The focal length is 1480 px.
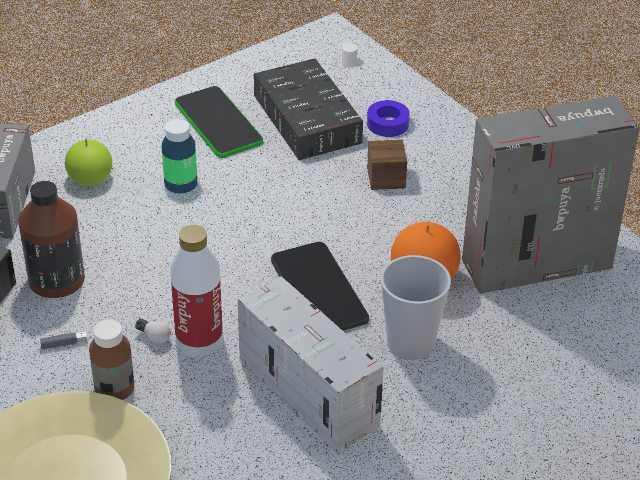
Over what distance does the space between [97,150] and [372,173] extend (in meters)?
0.350

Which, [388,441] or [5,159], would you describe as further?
[5,159]

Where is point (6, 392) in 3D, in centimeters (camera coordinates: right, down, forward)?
(-34.7, 16.9, 163.5)

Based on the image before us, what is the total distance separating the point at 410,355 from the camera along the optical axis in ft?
5.485

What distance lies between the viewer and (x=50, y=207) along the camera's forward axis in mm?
1681

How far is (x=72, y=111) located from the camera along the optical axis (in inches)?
122.41

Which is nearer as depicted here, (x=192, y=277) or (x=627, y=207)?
(x=192, y=277)

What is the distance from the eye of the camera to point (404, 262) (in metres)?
1.660

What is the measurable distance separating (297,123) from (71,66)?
1.407 meters

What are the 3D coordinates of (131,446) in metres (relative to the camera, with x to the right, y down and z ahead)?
(-0.200, 0.219, 1.567)

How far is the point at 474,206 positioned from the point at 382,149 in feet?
0.699

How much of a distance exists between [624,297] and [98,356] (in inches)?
24.67

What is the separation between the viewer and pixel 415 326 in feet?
5.355

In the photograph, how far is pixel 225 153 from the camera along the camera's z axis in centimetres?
194.4

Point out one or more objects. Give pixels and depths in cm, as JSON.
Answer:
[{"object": "bulb", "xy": [154, 330], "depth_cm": 167.7}]

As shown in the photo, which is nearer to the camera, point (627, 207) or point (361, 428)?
point (361, 428)

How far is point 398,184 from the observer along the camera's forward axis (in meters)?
1.900

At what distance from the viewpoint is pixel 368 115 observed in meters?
1.989
